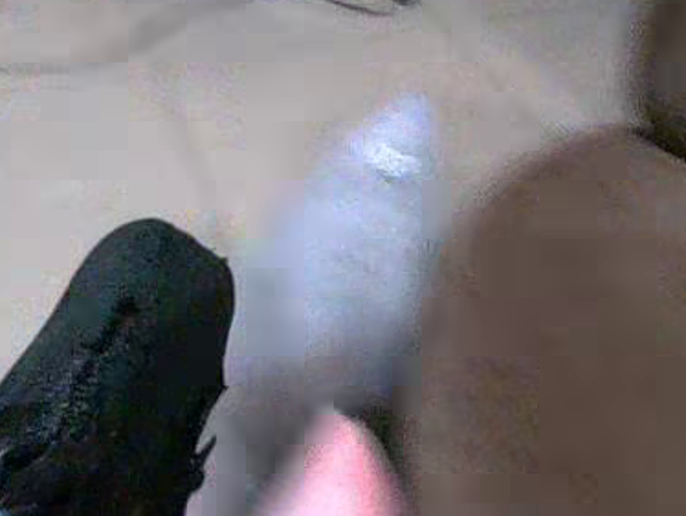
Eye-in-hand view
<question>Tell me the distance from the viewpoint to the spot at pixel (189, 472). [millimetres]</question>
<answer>86</answer>
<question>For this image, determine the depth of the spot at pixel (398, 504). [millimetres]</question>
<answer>446</answer>
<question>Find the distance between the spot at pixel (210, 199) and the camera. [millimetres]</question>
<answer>1081</answer>
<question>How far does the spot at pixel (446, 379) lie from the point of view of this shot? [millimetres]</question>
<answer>426</answer>
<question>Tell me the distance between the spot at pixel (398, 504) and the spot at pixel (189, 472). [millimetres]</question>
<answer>384</answer>
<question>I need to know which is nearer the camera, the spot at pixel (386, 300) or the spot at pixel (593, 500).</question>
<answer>spot at pixel (593, 500)</answer>
